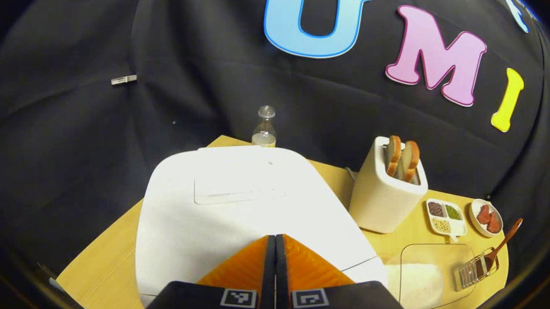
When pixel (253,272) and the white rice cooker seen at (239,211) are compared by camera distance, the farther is the white rice cooker seen at (239,211).
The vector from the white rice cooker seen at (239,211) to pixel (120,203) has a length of 86 centimetres.
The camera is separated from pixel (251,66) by 54 centimetres.
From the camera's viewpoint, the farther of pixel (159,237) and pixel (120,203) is pixel (120,203).
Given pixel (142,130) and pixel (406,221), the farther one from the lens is pixel (142,130).
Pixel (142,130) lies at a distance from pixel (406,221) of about 97 centimetres.
